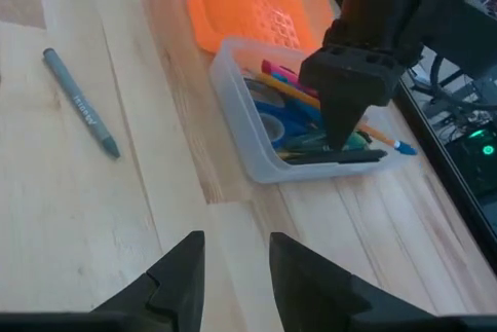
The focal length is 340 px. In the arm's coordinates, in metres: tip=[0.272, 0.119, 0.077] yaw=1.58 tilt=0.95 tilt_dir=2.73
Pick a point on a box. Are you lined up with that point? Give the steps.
Box: pixel (288, 166)
Where the gripper would land if it went straight down: (135, 292)
Error right in the picture ≈ 0.100 m
Error up in the picture ≈ 0.098 m
Picture right, in the arm's axes = (cos(yaw), sin(yaw)) = (cos(1.58), sin(1.58)) = (-0.009, 1.000)
Picture up, in the arm's axes = (-sin(yaw), cos(yaw)) = (-1.000, -0.009)
Move = error right * picture right + error up * picture up = 0.100 * (-0.009, 1.000) + 0.098 * (-1.000, -0.009) = (-0.099, 0.099) m
Goal = tip + move = (0.272, 0.119) + (-0.099, 0.099) = (0.173, 0.218) m
Distance to move = sqrt((-0.099)^2 + 0.099^2) = 0.140 m
Lined up (within 0.02 m)? 0.140 >= 0.02, so no
